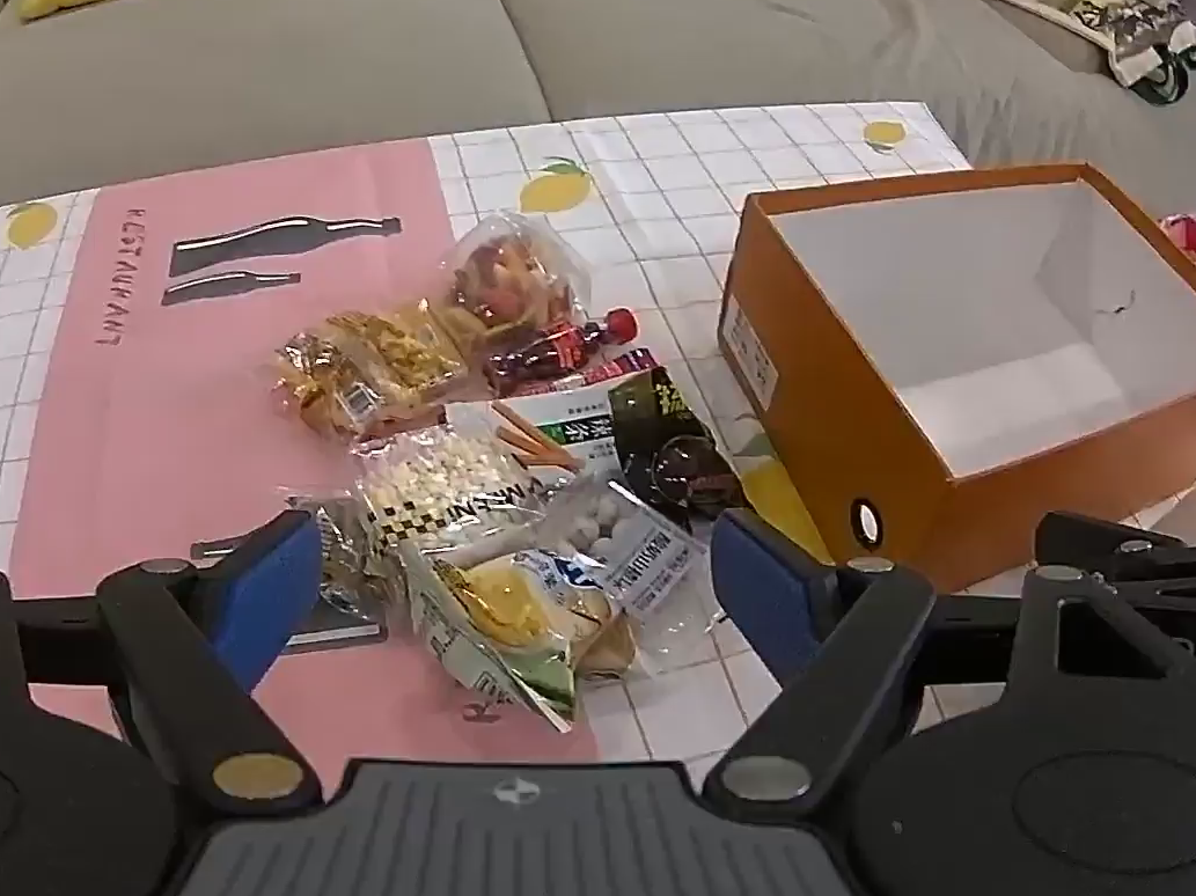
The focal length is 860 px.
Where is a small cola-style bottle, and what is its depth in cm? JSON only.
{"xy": [540, 359], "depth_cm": 50.9}
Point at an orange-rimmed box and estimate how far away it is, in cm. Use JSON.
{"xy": [963, 354], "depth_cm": 53.6}
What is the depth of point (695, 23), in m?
0.906
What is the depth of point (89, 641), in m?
0.085
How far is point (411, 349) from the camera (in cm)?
50.3
